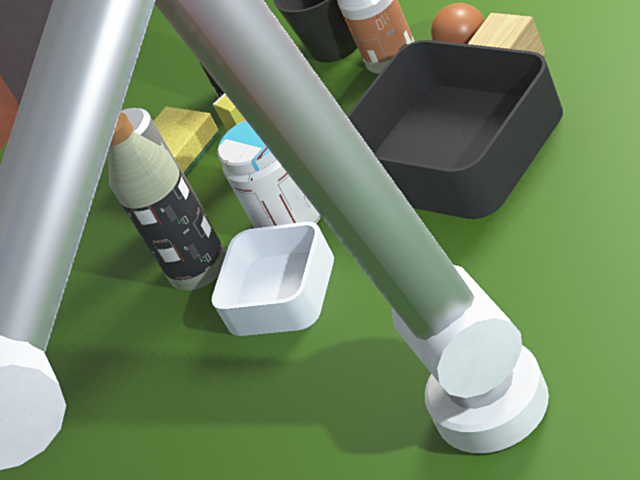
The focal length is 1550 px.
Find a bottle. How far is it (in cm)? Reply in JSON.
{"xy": [163, 209], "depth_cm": 140.8}
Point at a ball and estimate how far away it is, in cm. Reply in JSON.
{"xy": [456, 23], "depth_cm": 153.3}
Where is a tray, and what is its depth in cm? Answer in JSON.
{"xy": [273, 279], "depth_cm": 143.8}
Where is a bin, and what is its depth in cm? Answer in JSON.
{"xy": [457, 122], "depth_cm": 150.1}
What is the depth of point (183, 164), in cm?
159.8
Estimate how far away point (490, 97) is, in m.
1.509
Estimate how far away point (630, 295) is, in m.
1.266
